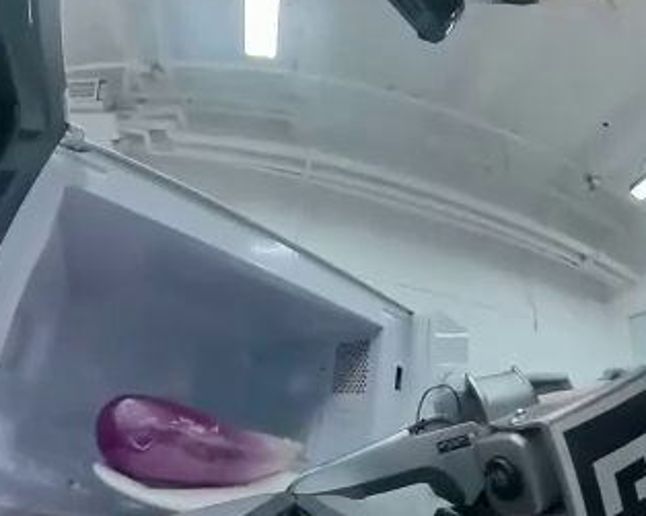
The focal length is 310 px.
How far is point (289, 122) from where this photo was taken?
278.7 cm

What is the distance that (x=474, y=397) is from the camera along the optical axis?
15.1cm

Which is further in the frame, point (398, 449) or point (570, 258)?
point (570, 258)

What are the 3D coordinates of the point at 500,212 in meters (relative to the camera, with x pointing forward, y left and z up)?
(2.547, -1.511, 0.435)

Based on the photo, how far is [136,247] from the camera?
0.211 m

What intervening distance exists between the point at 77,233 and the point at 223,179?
2.898 meters

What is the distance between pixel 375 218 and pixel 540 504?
9.611 ft

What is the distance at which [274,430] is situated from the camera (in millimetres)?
331

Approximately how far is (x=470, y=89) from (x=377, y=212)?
1421mm

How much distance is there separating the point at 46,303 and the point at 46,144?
0.208 m

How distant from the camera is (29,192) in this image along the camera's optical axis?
12.5cm

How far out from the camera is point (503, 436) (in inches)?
4.52

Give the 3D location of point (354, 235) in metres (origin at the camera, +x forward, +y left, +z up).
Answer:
(2.821, -0.284, 0.205)

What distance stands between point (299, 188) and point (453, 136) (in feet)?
4.833

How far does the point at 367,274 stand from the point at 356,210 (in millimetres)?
664

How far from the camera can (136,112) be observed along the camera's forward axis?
8.111ft

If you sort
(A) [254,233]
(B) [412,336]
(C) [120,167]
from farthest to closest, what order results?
(B) [412,336] > (A) [254,233] > (C) [120,167]

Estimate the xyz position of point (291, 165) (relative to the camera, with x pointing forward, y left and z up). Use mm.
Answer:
(2540, 249, 753)

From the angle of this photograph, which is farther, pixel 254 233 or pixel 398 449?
pixel 254 233

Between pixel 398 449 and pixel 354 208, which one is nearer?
pixel 398 449

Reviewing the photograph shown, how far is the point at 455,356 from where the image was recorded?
309mm

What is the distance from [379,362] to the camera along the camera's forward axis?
27.4 centimetres

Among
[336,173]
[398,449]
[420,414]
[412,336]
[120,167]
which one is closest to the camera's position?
[398,449]
